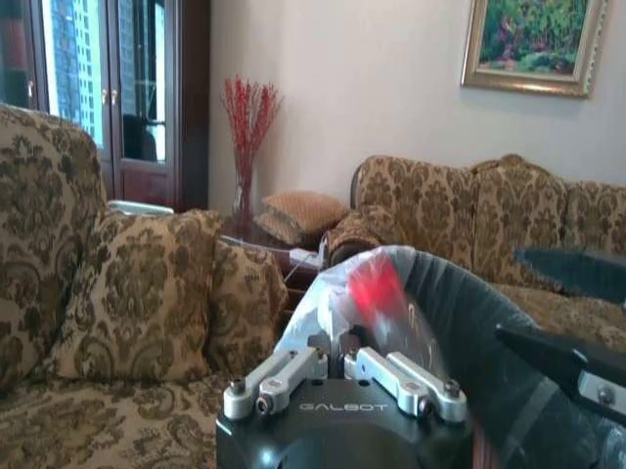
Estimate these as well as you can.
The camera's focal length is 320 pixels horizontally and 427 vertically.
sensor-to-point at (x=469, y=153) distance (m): 2.3
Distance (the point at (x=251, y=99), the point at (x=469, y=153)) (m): 1.6
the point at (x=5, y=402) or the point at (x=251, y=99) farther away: point at (x=251, y=99)
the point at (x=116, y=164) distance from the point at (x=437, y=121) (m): 2.2
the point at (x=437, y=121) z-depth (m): 2.3
